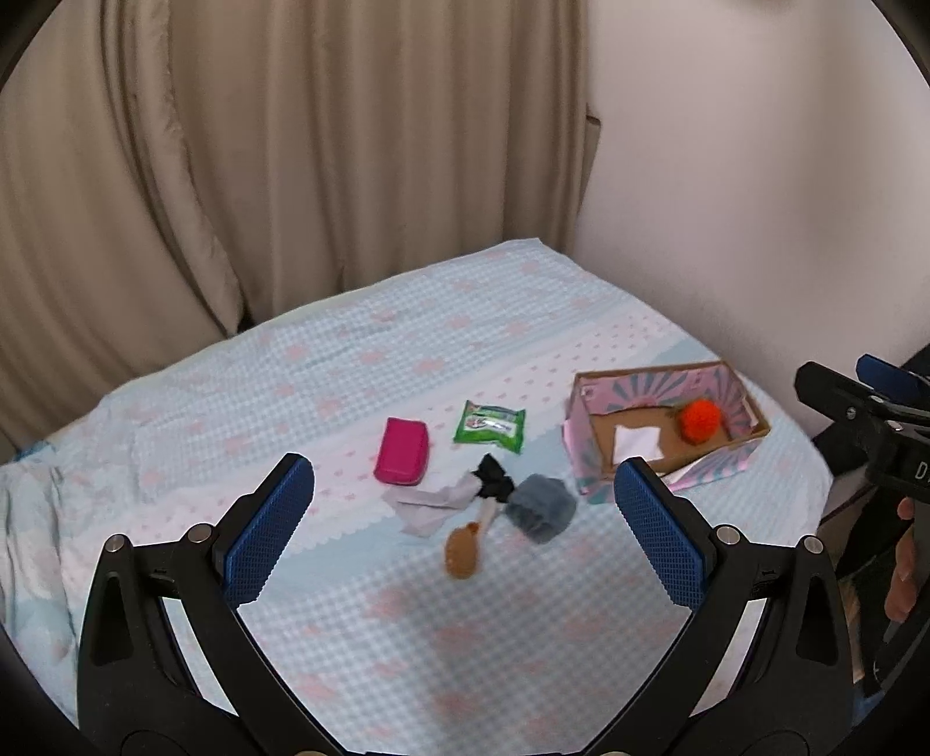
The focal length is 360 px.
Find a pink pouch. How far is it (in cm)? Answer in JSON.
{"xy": [403, 451], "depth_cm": 49.5}
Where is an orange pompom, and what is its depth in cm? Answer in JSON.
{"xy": [701, 420], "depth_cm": 47.4}
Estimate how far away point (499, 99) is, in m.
0.72
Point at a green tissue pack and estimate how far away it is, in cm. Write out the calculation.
Position in the image: (490, 426)
Opposite edges: (459, 421), (524, 432)
Size in pixels = √((524 − 459)² + (432 − 421)²) = 66 px
True size ≈ 9.9 cm
Depth = focal length × true size / size in pixels = 360 × 9.9 / 66 = 54.0 cm
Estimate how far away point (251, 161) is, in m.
0.59
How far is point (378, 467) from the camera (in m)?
0.48
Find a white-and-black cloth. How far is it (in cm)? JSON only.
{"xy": [451, 495], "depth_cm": 46.8}
